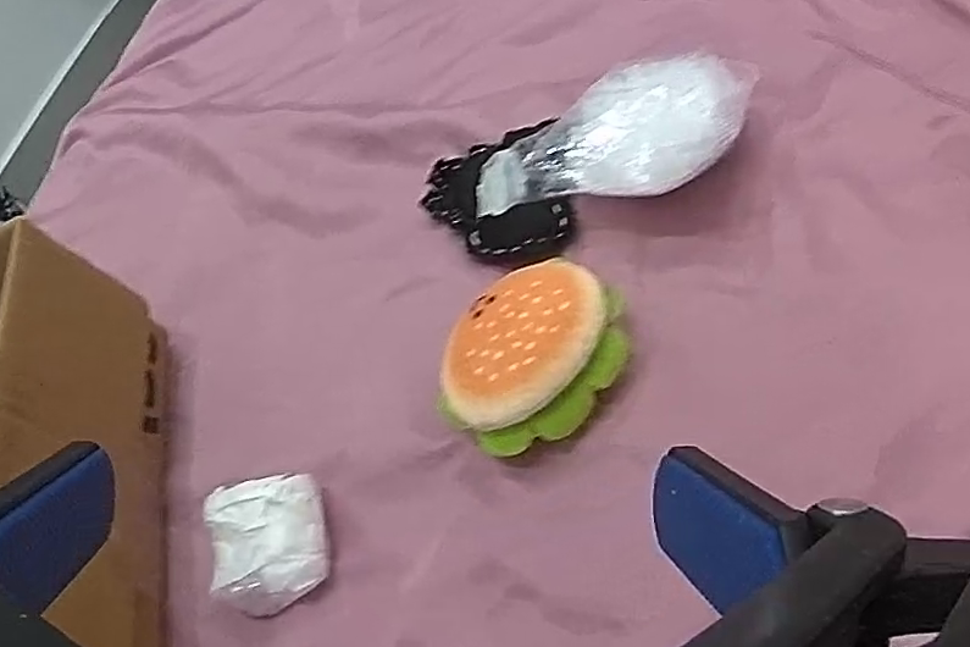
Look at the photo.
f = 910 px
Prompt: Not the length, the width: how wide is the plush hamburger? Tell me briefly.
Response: Maybe 6 cm.

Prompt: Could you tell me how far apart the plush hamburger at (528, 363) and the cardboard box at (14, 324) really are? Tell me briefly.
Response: About 18 cm apart.

